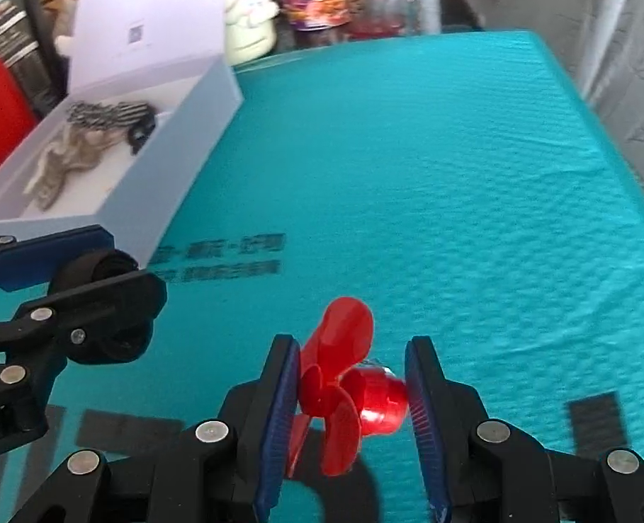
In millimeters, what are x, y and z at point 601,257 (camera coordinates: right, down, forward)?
(143, 0, 192)

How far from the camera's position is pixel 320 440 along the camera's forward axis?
17.8 centimetres

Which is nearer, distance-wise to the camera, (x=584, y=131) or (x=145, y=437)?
(x=145, y=437)

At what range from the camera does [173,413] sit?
0.202 metres

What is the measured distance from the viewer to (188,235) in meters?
0.290

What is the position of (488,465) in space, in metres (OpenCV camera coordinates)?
(0.029, 0.038, 0.069)

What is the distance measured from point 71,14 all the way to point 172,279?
503 millimetres

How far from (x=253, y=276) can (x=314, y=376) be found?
0.153 meters

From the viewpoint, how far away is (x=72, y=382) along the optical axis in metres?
0.228

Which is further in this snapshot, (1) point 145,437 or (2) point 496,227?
(2) point 496,227

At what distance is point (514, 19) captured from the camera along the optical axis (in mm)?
706

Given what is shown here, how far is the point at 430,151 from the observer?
0.284 m

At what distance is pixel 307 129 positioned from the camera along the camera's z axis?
1.111 ft

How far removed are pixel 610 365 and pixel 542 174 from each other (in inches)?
5.16

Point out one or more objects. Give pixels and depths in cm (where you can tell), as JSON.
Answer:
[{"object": "small red propeller", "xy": [345, 388], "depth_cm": 10.3}, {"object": "mat", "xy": [433, 175], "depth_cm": 26.8}, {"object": "black block", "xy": [100, 274]}, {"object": "white figurine", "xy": [253, 20], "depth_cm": 43.4}]

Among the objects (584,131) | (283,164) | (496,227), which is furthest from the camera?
(283,164)

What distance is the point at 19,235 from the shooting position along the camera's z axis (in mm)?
271

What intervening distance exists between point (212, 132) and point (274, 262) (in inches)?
6.45
